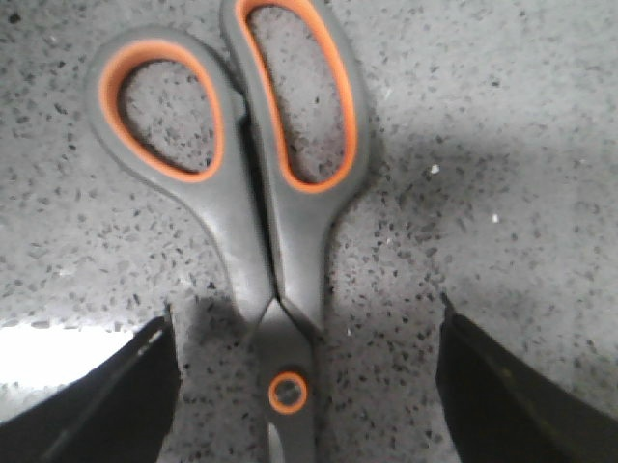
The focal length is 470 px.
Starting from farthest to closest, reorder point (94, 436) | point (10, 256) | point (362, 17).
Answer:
1. point (362, 17)
2. point (10, 256)
3. point (94, 436)

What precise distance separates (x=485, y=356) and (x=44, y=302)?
11.7cm

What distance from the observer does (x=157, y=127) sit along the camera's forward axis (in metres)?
0.14

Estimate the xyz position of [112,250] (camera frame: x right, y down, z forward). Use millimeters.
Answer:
(-58, 8, 138)

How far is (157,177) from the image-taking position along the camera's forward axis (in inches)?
5.18

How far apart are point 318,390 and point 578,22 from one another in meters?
0.15

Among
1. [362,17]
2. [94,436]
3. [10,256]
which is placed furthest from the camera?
[362,17]

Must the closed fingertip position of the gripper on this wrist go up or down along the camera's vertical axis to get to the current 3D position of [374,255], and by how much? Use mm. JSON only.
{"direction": "up", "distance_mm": 21}

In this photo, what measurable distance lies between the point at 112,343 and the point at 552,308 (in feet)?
0.44

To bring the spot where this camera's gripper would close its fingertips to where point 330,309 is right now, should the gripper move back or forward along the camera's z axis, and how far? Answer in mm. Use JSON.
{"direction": "forward", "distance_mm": 25}

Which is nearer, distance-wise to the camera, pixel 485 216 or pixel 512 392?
pixel 512 392

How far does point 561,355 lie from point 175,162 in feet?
0.43

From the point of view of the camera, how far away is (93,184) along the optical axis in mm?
140

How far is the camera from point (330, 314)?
5.59 inches

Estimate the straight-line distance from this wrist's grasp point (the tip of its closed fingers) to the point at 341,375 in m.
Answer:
0.03

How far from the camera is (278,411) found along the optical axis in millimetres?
131

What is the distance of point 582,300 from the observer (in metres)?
0.15

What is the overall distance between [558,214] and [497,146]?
3.0 centimetres

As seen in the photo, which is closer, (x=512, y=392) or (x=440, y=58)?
(x=512, y=392)

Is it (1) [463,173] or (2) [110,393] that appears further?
(1) [463,173]

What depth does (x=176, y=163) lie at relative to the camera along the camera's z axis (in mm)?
140

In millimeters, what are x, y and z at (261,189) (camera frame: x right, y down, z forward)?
(-15, -9, 139)

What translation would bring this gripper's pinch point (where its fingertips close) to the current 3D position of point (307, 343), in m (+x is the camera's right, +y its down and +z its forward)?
(-0.002, 0.003, 0.016)

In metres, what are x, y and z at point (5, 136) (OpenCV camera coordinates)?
(-0.089, -0.025, 0.139)

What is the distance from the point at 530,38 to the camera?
16.1 centimetres

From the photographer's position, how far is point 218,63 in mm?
138

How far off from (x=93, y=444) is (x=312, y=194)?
3.21 inches
